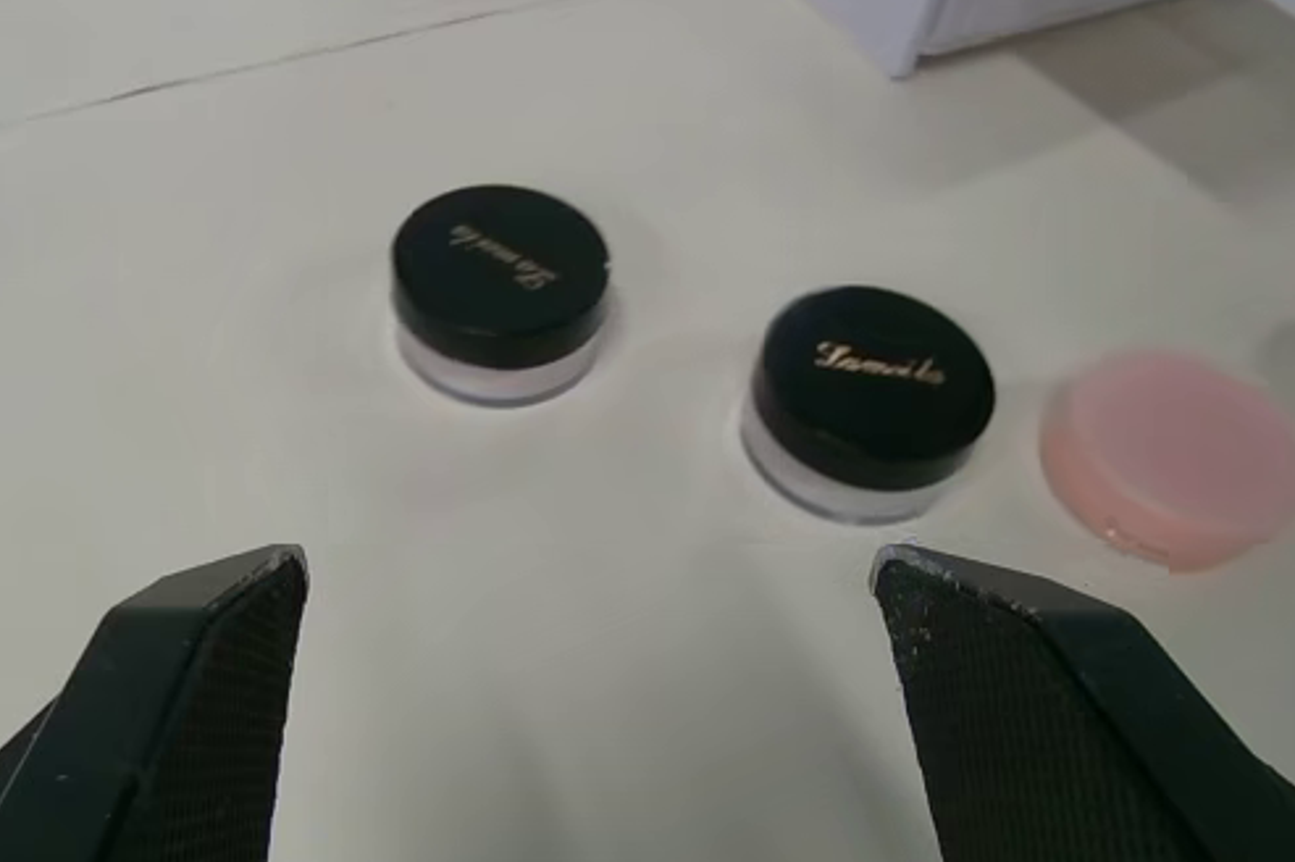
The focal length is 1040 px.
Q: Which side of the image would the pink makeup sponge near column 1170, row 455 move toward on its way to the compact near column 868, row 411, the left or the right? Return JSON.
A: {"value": "left"}
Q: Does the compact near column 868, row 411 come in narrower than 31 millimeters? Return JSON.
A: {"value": false}
